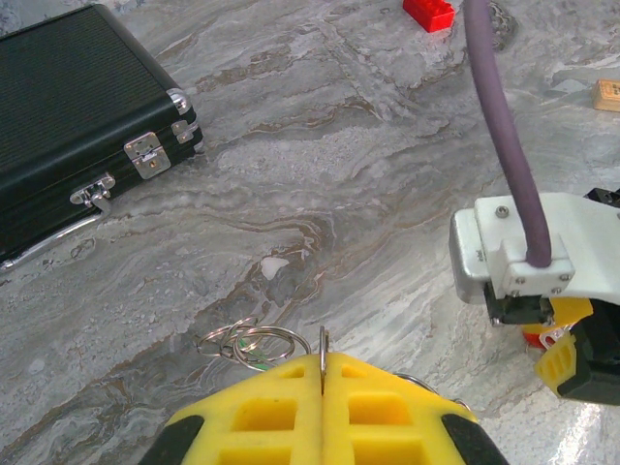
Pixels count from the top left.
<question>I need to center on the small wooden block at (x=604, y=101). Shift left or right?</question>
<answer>Right</answer>
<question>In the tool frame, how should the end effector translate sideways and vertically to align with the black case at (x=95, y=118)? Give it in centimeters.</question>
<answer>Left 17.5 cm, up 2.6 cm</answer>
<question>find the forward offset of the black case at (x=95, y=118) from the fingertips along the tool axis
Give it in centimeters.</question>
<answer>Approximately 23.2 cm</answer>
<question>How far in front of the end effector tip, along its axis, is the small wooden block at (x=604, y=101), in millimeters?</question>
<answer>Approximately 322 mm</answer>
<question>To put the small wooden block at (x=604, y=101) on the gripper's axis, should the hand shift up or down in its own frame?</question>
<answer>Up</answer>
